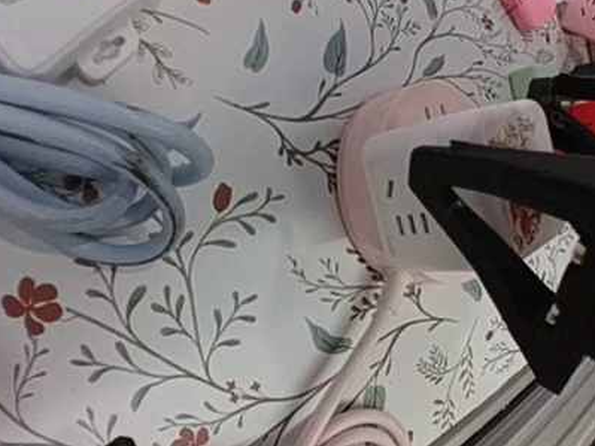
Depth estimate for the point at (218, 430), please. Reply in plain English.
Looking through the camera, the point at (218, 430) is about 186 mm away.
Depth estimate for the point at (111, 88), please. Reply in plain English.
Looking through the camera, the point at (111, 88) is about 174 mm away.
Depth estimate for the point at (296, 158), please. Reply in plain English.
Looking through the camera, the point at (296, 158) is about 219 mm away.
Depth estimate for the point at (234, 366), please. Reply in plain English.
Looking through the camera, the point at (234, 366) is about 193 mm away.
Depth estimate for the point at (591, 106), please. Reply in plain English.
Looking through the camera, the point at (591, 106) is about 323 mm away.
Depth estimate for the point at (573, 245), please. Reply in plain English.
Looking through the camera, the point at (573, 245) is about 370 mm away.
